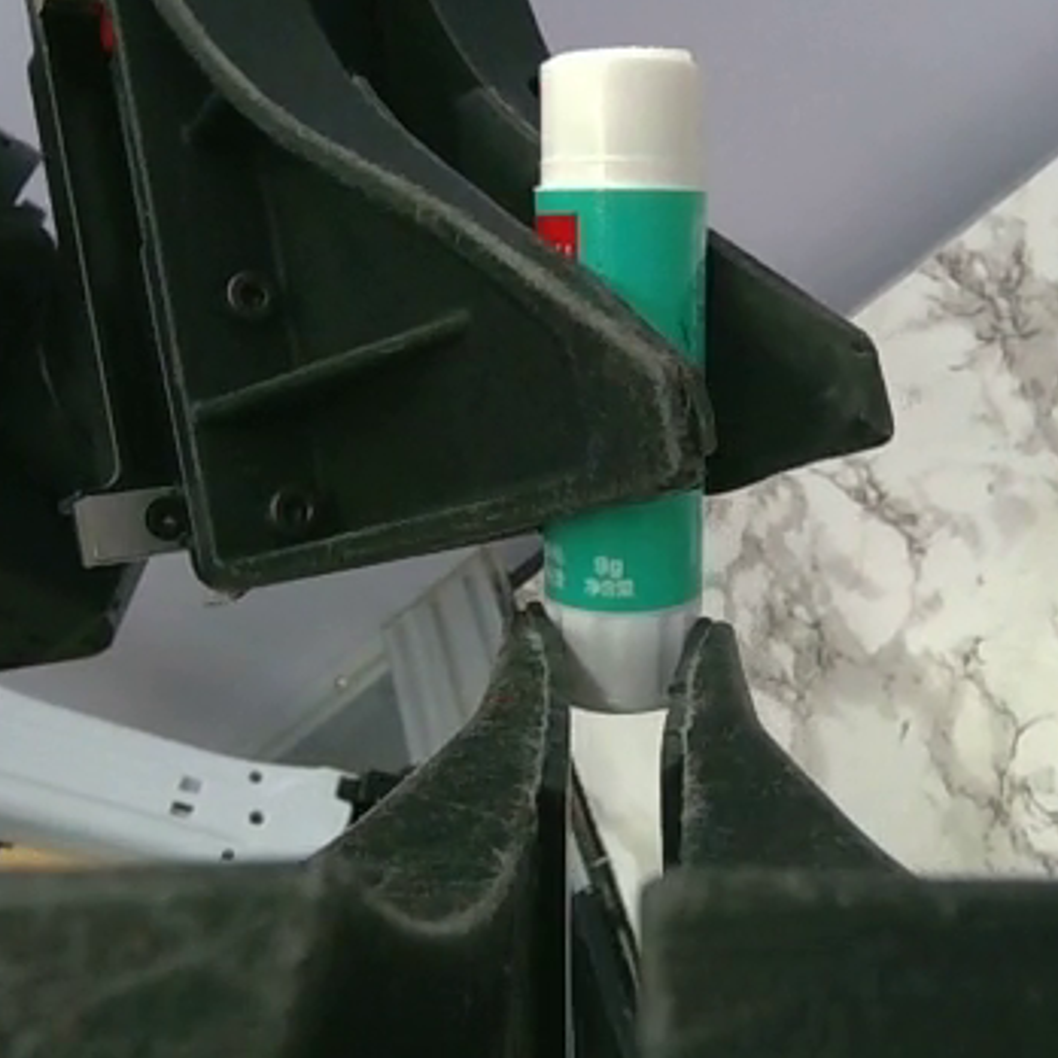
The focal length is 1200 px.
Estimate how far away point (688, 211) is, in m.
0.131
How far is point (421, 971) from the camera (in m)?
0.047
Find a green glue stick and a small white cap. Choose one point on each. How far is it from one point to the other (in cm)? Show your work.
Green glue stick: at (618, 202), depth ≈ 12.7 cm
Small white cap: at (618, 104), depth ≈ 12.6 cm
Gap in the image plane ≈ 1.0 cm
Depth gap = 12.7 - 12.6 = 0.1 cm
Straight-line distance = √(gap in the image plane² + depth gap²) = √(1.0² + 0.1²) = 1.0 cm
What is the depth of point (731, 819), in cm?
8.4
